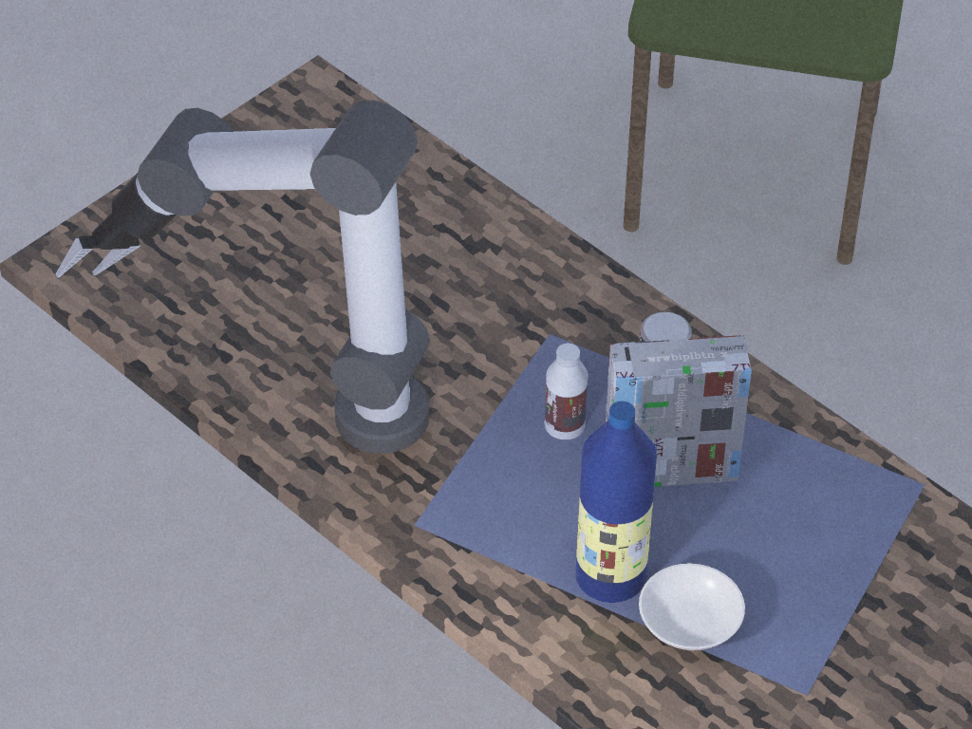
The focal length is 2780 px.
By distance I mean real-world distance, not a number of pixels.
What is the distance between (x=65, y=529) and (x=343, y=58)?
1.196 metres

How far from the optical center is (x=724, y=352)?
3408 millimetres

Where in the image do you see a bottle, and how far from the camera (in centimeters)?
(566, 394), 352.6 centimeters

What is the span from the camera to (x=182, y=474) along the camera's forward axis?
454.6 centimetres

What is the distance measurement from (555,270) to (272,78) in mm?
1523

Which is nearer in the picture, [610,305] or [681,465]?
[681,465]

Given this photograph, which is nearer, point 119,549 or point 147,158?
point 147,158

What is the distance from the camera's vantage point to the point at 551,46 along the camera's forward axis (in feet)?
17.203

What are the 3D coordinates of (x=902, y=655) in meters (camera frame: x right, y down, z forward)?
(0.505, 0.353, 3.373)

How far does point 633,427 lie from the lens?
3228mm

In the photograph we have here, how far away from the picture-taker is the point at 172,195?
3.459 meters

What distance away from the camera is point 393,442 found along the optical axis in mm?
3559

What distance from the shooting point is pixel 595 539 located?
333.8 cm

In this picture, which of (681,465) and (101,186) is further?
(101,186)

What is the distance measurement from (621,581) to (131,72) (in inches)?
84.08

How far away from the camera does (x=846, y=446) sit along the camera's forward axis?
3.591 m

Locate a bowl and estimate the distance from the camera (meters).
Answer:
(691, 607), 3.412 meters

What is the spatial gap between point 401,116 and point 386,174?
0.264 ft

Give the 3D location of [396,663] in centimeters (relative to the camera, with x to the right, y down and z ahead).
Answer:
(-13.9, 46.1, 430.0)
